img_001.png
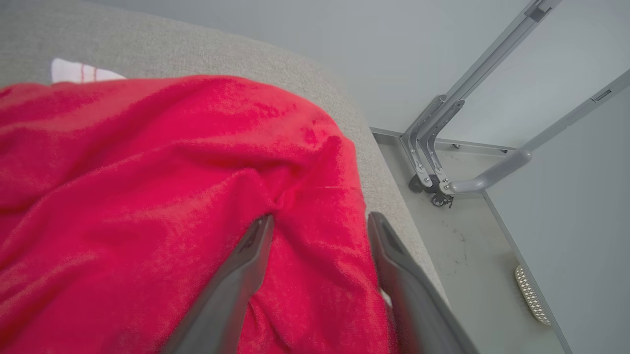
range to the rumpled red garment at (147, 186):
9.6 cm
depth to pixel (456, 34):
54.0 cm
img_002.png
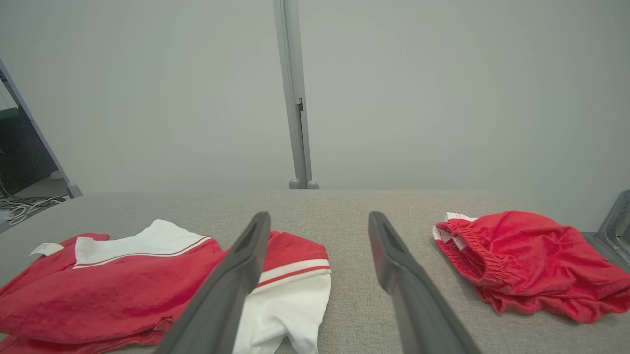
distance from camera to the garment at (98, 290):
23.1 cm
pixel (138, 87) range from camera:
75.1 cm
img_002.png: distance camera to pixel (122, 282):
24.1 cm
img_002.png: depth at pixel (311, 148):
76.2 cm
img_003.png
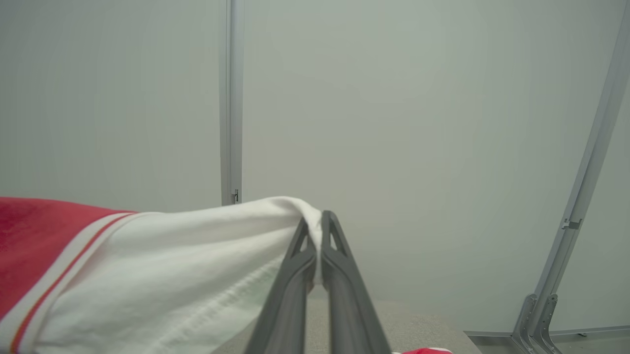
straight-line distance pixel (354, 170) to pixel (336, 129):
12.3 cm
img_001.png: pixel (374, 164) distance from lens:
20.8 cm
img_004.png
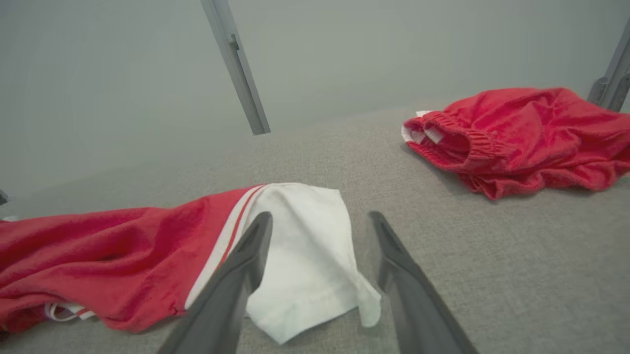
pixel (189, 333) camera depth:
5.6 cm
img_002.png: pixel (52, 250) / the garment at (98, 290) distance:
13.8 cm
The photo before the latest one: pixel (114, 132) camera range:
65.5 cm
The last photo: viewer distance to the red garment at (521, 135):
18.6 cm
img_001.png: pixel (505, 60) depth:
60.9 cm
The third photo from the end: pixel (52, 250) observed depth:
29.4 cm
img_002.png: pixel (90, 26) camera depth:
67.4 cm
